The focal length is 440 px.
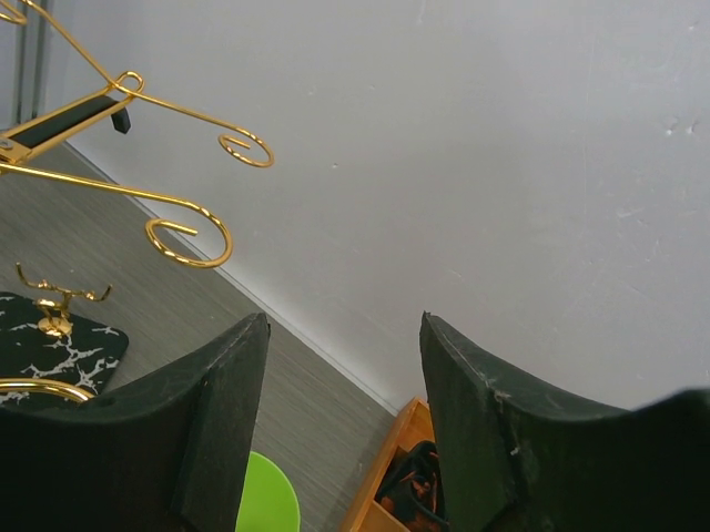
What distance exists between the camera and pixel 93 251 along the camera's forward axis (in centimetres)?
56.1

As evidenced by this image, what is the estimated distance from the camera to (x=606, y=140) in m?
0.410

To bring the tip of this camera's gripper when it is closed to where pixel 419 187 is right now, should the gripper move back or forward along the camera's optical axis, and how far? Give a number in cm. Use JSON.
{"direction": "forward", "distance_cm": 35.2}

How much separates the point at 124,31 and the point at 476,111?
482 millimetres

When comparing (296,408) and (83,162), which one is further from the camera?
(83,162)

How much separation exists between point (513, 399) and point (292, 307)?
582 millimetres

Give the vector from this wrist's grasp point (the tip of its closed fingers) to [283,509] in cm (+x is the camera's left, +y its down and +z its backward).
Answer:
(4.1, 14.0, -13.7)

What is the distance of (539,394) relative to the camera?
0.258ft

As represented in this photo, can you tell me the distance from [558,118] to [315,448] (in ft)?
1.452

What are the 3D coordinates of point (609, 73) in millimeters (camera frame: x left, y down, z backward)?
(-236, -179, -390)

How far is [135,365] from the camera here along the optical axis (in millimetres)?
478

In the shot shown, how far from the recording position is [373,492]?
17.80 inches

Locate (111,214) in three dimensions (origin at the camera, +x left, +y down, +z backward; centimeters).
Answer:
(34.2, -8.1, -62.2)

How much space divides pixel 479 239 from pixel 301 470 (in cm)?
32.8

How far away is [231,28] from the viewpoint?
1.706 ft

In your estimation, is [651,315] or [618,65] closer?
[618,65]

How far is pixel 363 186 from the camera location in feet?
1.736

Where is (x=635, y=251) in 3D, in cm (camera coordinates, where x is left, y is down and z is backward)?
(-28.8, -2.0, -43.4)

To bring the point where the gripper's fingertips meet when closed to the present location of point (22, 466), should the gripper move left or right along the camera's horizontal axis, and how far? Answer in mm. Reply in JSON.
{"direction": "left", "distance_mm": 30}

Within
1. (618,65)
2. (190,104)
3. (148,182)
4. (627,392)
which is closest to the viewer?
(618,65)

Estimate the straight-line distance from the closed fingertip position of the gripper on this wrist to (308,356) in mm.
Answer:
477

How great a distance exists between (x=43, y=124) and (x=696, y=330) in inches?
23.03

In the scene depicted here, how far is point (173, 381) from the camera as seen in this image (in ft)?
0.283

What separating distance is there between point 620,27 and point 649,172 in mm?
131

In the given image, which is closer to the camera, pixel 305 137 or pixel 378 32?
pixel 378 32

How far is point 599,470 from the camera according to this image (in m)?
0.049

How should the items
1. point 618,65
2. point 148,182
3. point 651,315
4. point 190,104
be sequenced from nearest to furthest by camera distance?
1. point 618,65
2. point 651,315
3. point 190,104
4. point 148,182
